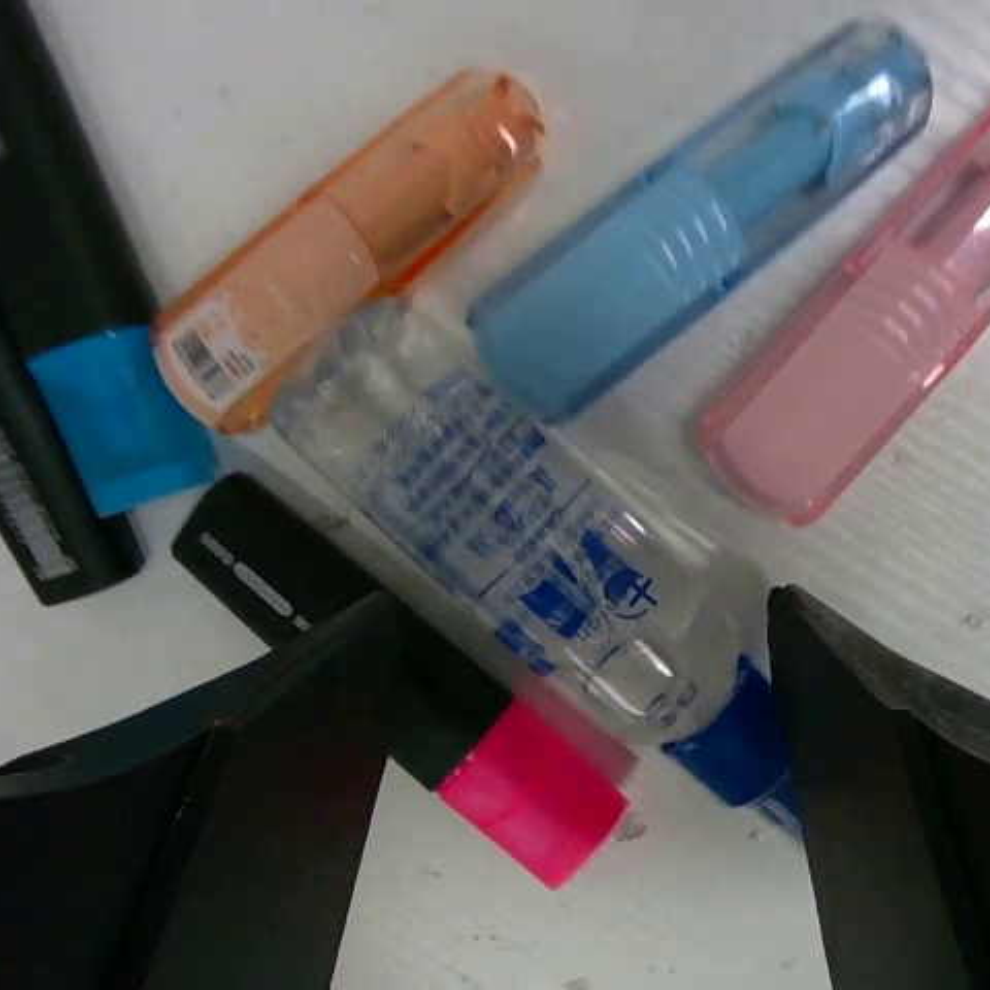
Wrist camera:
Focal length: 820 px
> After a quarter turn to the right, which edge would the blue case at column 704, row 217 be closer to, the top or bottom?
Bottom
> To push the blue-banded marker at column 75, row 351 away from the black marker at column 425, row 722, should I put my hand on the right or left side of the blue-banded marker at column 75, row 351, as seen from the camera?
Right
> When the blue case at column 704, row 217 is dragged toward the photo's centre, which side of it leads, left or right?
Left
